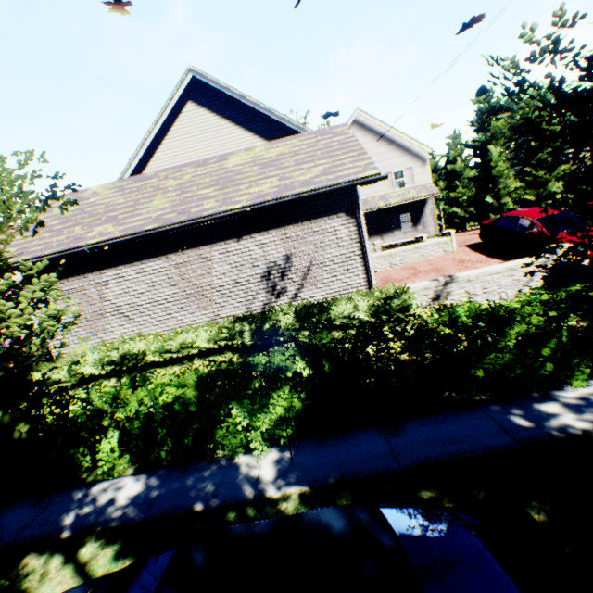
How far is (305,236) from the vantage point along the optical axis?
857cm

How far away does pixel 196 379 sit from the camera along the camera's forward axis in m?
5.27

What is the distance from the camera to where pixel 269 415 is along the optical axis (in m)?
5.21

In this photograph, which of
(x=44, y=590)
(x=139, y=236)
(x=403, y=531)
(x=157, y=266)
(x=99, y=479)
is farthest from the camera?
(x=157, y=266)

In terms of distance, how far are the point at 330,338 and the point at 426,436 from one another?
7.37ft

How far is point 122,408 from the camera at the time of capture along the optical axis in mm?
5379

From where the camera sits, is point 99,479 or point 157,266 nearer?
point 99,479

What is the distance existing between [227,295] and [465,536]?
7726 millimetres

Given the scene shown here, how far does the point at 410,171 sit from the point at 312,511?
27.1 metres

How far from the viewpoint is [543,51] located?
2289mm

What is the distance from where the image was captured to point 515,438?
4445 millimetres

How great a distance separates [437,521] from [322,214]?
744 cm

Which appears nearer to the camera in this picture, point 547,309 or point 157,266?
point 547,309

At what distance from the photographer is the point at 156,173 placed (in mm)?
10656

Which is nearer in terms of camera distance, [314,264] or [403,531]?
[403,531]

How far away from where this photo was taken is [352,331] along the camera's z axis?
815 centimetres

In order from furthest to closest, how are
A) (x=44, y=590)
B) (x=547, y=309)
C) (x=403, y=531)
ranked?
(x=547, y=309) > (x=44, y=590) > (x=403, y=531)

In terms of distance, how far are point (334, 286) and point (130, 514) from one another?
6741 millimetres

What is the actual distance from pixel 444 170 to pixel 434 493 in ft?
116

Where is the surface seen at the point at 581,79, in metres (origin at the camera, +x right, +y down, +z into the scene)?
(2.27, -1.73, 2.36)

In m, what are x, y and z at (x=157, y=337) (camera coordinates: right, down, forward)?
(-4.12, 1.22, 8.76)

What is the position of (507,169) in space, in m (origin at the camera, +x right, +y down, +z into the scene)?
(18.41, -11.12, 25.89)

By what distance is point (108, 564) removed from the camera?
396 centimetres
